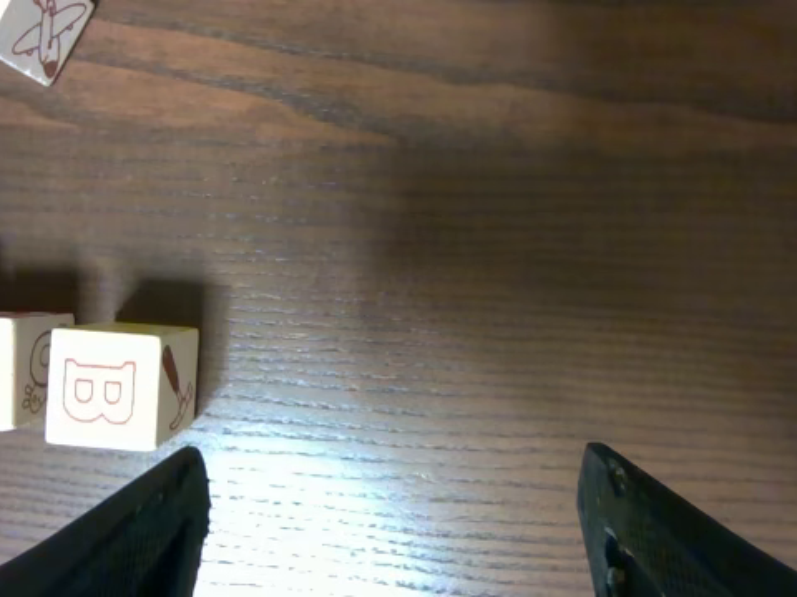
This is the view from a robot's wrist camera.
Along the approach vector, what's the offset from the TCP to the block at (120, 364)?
4.6 cm

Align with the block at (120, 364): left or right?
left

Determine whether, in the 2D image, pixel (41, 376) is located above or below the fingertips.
above

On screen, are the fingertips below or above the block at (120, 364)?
below

